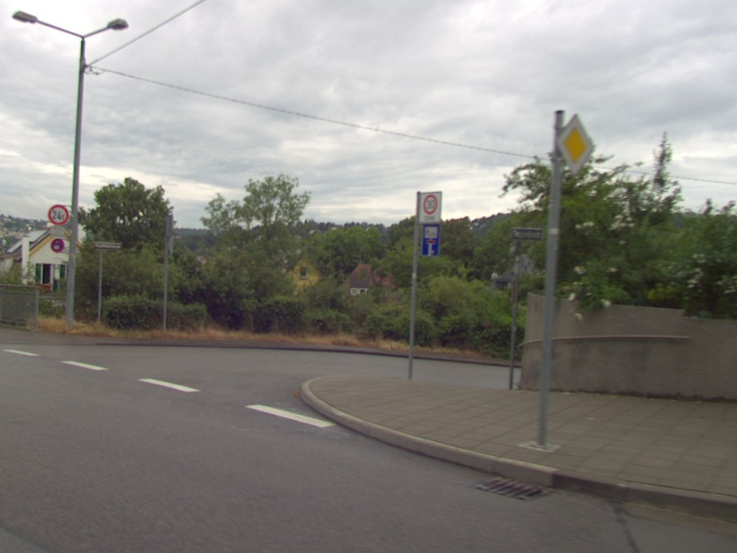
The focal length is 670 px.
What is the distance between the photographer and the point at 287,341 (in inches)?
861

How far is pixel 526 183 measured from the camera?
12996mm

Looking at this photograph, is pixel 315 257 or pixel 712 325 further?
pixel 315 257

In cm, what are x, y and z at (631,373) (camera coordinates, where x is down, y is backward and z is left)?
(129, -985, -350)

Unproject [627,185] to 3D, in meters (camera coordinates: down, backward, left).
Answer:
(-1.52, -12.43, -4.35)

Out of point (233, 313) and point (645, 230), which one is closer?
point (645, 230)

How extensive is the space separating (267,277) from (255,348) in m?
4.55

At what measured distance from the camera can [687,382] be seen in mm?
9408

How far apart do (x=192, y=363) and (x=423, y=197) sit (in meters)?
5.91

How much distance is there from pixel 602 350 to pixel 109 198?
38.9m

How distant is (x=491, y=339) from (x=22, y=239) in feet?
141

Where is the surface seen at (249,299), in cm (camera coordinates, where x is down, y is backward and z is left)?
(77, -2261, 414)

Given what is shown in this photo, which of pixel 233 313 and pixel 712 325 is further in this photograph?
pixel 233 313

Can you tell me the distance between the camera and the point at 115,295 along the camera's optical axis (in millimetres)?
20677

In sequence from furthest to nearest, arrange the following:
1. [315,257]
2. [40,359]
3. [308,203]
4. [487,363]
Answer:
[315,257], [308,203], [487,363], [40,359]

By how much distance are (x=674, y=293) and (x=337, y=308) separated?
54.8 ft

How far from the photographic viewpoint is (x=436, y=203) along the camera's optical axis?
1325 cm

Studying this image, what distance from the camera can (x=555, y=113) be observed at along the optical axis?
6.28 metres

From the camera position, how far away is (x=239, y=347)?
764 inches

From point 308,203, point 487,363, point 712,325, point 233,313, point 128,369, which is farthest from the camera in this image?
point 308,203

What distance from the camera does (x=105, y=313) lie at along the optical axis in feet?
61.9

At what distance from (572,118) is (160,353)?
12.0m

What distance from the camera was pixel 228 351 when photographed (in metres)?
18.2
